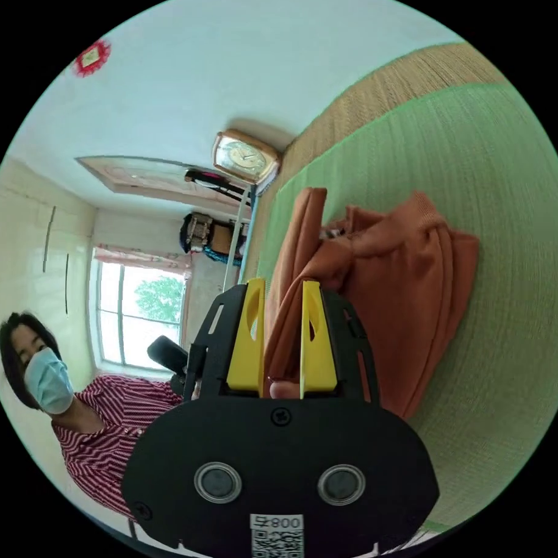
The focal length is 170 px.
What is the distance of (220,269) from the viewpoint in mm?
3344

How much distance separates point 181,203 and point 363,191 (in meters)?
2.427

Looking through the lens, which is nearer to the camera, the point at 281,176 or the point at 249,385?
the point at 249,385

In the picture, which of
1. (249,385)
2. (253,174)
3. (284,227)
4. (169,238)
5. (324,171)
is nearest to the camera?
(249,385)

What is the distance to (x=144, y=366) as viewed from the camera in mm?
3087

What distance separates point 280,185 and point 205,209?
1.749 m

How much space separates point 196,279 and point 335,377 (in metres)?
3.538

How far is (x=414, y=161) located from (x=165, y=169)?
5.677 feet

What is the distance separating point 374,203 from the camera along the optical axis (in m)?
0.294

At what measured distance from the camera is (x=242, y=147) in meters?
0.773

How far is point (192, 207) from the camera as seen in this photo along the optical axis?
2099 mm

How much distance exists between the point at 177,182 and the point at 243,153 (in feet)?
3.551

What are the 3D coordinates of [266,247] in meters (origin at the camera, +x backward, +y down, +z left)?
(-0.811, -0.150, 0.059)

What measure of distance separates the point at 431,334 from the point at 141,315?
445.3 cm

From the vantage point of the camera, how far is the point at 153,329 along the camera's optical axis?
321.4cm

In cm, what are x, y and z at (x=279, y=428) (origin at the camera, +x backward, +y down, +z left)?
(-4.0, 4.5, 0.0)

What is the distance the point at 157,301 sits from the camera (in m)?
3.150

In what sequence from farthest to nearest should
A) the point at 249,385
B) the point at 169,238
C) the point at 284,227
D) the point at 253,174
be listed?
the point at 169,238 → the point at 253,174 → the point at 284,227 → the point at 249,385

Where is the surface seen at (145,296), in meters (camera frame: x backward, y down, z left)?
(-3.024, 0.341, 2.885)

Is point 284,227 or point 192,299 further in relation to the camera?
point 192,299

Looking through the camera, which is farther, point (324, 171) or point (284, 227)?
point (284, 227)

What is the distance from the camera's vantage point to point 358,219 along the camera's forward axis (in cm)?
30.1

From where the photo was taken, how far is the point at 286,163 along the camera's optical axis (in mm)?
756
